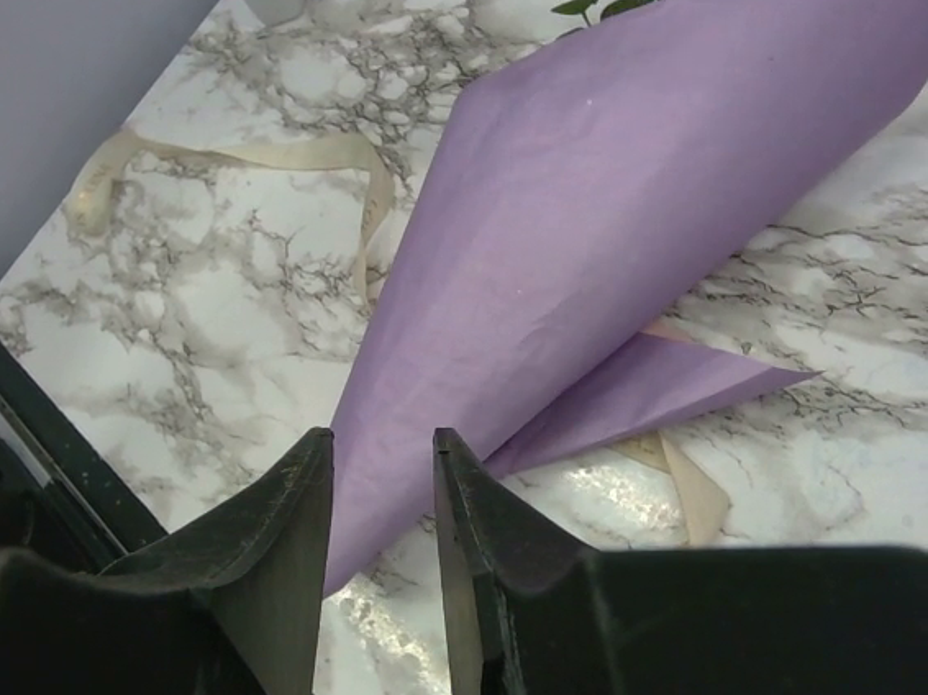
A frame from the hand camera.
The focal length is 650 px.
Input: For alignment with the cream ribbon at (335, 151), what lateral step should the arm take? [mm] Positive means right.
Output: -48
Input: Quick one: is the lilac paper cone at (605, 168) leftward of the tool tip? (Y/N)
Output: N
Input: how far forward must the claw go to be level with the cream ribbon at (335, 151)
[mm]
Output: 366
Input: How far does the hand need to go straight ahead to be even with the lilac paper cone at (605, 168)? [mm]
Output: 172
